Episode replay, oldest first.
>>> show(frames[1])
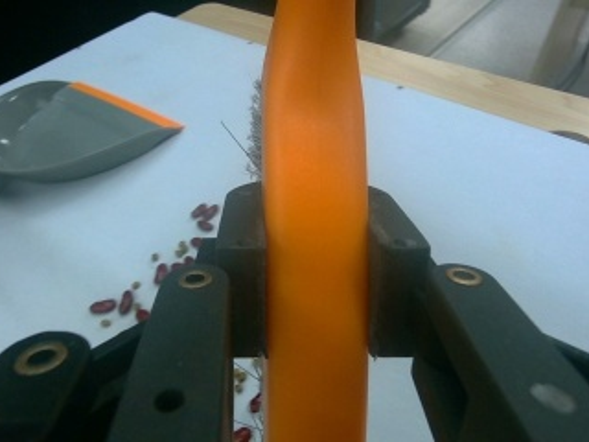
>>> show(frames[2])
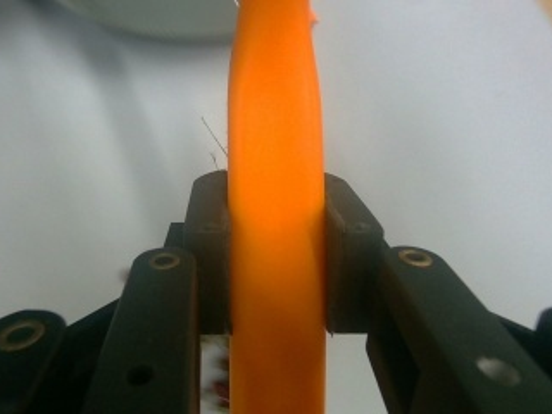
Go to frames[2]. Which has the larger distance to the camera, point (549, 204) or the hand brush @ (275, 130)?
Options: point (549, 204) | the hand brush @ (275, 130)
point (549, 204)
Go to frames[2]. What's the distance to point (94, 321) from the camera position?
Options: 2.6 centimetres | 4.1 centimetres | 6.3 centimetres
6.3 centimetres
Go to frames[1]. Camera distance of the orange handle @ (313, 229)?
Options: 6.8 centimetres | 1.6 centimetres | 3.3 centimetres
6.8 centimetres
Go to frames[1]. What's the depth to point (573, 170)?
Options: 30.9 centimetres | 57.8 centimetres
30.9 centimetres
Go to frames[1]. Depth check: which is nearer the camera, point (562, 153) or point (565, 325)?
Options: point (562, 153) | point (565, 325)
point (565, 325)
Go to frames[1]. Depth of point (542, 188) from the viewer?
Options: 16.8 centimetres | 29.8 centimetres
29.8 centimetres
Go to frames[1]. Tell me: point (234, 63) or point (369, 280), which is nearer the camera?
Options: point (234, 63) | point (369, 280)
point (369, 280)
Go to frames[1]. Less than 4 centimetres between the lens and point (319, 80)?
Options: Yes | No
No
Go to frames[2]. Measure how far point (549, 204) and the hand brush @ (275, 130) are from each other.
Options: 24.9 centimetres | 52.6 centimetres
24.9 centimetres
